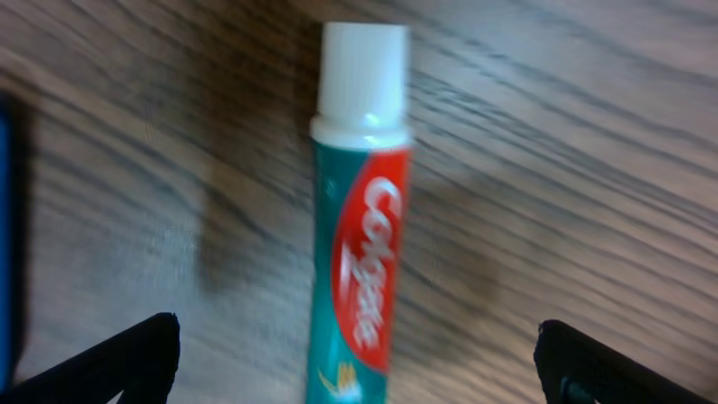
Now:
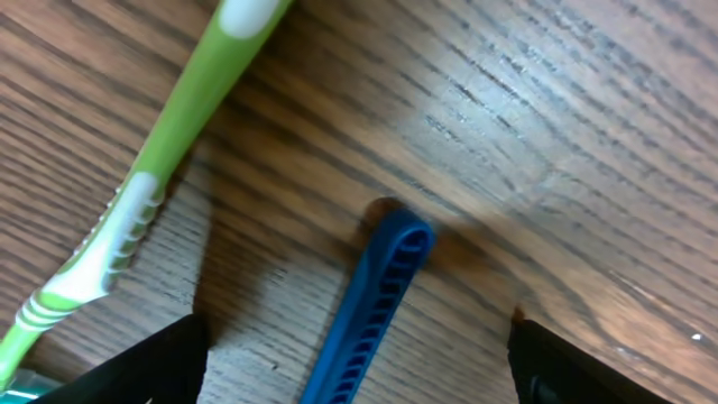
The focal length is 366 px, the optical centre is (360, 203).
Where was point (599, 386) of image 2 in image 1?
on the gripper
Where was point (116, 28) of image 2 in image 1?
out of view
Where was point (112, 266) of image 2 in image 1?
out of view
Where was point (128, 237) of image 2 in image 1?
out of view
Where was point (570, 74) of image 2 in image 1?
out of view
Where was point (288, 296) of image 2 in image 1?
out of view
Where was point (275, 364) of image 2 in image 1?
out of view
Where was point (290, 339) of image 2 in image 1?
out of view
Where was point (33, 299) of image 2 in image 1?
out of view
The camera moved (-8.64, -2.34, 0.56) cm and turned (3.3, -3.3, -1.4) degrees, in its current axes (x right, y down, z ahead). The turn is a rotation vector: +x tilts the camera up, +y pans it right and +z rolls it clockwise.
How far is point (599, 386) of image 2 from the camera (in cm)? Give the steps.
Match in image 1: it moves with the camera, so can't triangulate
Depth by eye ≈ 6.1 cm
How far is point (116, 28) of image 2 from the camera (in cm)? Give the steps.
Match in image 1: out of view, so can't triangulate
Depth by eye ≈ 7.3 cm
